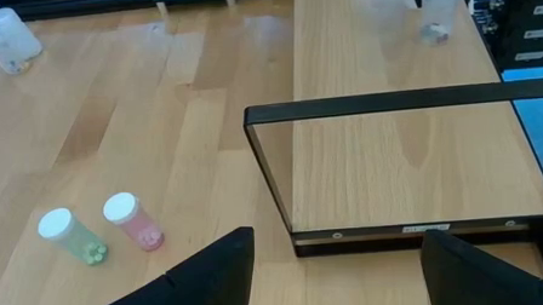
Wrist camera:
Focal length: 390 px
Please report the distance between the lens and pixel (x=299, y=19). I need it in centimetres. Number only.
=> 48.3
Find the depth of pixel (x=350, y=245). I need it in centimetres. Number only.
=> 32.9
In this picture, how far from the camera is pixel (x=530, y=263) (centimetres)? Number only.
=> 29.2
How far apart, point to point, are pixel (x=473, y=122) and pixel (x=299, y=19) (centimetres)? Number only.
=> 24.5
